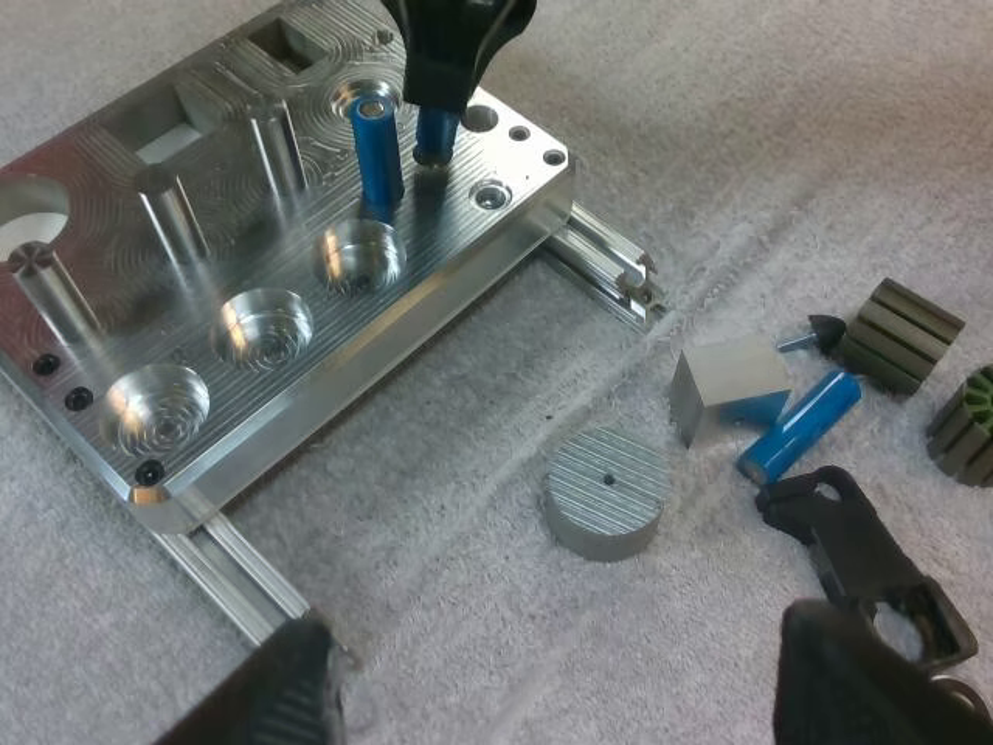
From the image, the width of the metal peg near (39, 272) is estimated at 1.7 cm.
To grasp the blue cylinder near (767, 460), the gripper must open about 1.7 cm.
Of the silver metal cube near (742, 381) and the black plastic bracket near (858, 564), the black plastic bracket is less tall.
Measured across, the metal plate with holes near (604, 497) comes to 4.6 cm.
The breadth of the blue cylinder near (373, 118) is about 1.7 cm.
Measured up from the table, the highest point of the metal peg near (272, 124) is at 9.9 cm.
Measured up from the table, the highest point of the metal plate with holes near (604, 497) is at 2.8 cm.
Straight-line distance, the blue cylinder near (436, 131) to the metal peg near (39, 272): 16.8 cm.
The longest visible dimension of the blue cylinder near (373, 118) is 4.8 cm.
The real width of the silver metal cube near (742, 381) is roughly 3.5 cm.
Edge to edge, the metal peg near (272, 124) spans 1.6 cm.
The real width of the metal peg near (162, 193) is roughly 1.6 cm.
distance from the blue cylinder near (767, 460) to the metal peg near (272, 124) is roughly 25.1 cm
